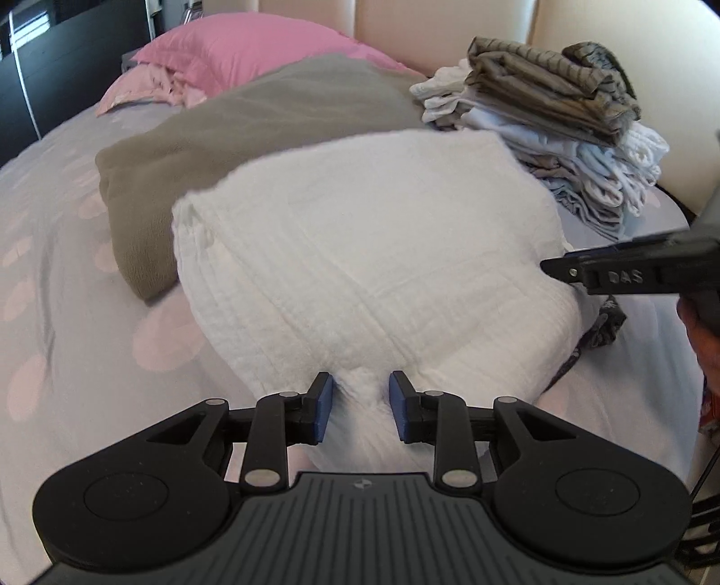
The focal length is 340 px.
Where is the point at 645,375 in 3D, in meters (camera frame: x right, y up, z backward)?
(0.252, -0.067, -0.213)

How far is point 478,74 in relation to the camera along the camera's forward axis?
300 millimetres

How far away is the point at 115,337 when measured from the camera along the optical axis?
227 mm

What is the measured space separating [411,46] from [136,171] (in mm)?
714

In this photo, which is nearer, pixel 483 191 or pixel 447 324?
pixel 447 324

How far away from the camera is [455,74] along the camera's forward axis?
355 millimetres

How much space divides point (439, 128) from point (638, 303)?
33.5 cm

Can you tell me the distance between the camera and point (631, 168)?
0.277 meters

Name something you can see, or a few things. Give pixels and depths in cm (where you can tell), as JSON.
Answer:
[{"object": "white crinkled garment", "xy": [373, 251], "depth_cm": 18.3}, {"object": "beige headboard", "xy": [428, 27], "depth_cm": 58.7}, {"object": "grey-brown blanket", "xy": [243, 134], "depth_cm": 31.5}, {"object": "dark patterned cloth", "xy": [603, 324], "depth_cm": 22.1}, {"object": "bedsheet", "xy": [67, 315]}]

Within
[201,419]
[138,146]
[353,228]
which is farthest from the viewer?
[138,146]

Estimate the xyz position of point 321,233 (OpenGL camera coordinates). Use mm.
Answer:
(-22, 37, -186)

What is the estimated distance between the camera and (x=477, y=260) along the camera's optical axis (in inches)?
7.52

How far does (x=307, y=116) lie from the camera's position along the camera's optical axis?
35.4 centimetres

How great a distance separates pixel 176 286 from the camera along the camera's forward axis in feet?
0.861

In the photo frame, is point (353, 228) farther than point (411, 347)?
Yes

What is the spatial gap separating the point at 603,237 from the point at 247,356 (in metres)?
0.402

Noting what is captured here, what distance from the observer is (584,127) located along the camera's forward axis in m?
0.265

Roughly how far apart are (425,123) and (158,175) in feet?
1.098
